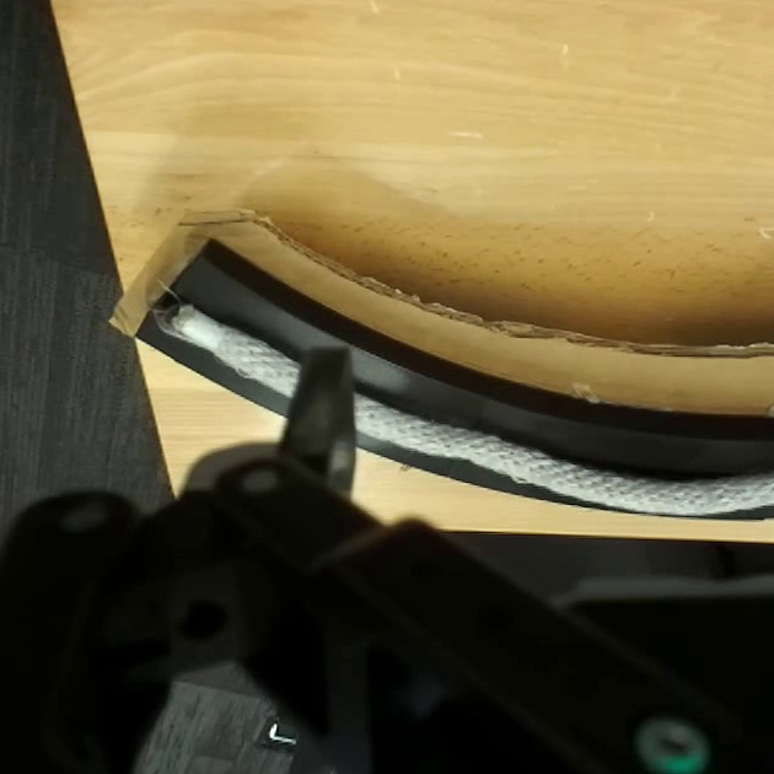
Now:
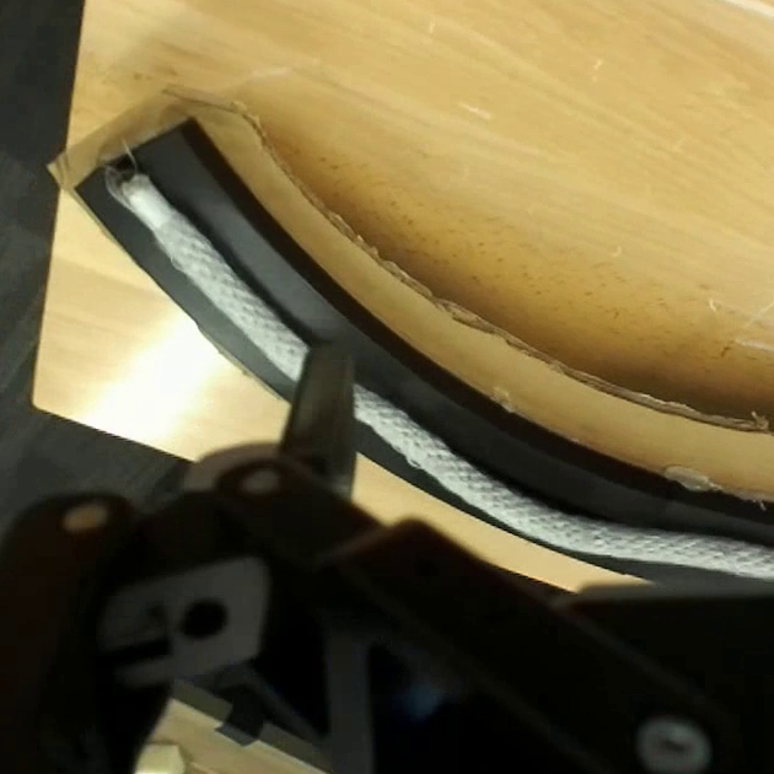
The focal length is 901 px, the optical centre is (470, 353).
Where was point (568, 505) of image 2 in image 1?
[682, 473]
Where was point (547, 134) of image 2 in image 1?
[540, 131]
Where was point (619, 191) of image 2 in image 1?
[630, 159]
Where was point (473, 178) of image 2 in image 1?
[487, 196]
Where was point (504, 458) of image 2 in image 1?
[608, 447]
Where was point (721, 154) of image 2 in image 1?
[718, 89]
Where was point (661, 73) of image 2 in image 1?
[629, 35]
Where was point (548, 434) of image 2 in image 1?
[643, 410]
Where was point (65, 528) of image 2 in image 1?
on the gripper
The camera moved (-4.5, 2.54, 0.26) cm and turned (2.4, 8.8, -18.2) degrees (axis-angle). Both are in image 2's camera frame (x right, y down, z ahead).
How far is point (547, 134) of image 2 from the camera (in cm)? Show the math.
Match in image 1: (540, 131)
Lens distortion: small
Corrected for the turn = (540, 131) rotated by (-2.4, -8.8, 18.2) degrees = (463, 182)
Shift in x = 463 - 547 = -84 px
Pixels from centre = 463 - 470 = -7 px
Depth = (focal length * move right - pixels from centre * move ahead) / shift = (901 * (-4.5) - (-7) * 0.26) / (-84) = (-4054.5 - (-1.82)) / (-84) = -4052.68 / (-84) = 48.2 cm
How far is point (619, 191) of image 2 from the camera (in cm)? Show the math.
Match in image 1: (630, 159)
Lens distortion: small
Corrected for the turn = (630, 159) rotated by (-2.4, -8.8, 18.2) degrees = (537, 237)
Shift in x = 537 - 619 = -82 px
Pixels from centre = 537 - 470 = 67 px
Depth = (focal length * move right - pixels from centre * move ahead) / shift = (901 * (-4.5) - 67 * 0.26) / (-82) = (-4054.5 - 17.42) / (-82) = -4071.92 / (-82) = 49.7 cm
